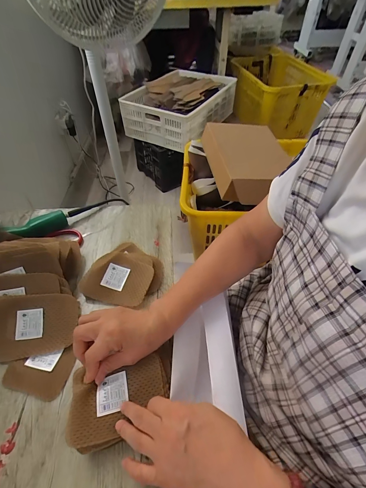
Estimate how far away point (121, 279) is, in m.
0.470
